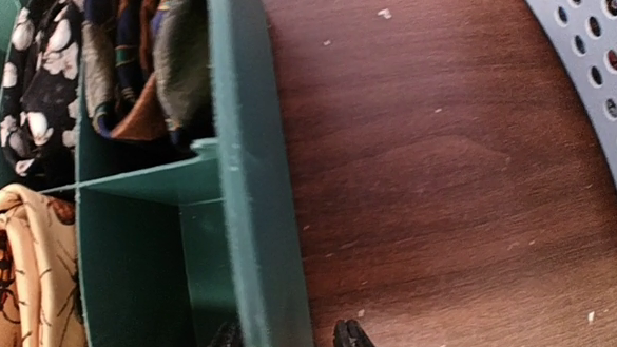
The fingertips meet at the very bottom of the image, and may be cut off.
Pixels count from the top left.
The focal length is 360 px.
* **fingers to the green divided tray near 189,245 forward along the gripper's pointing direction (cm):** 6.1
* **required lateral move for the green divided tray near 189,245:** left
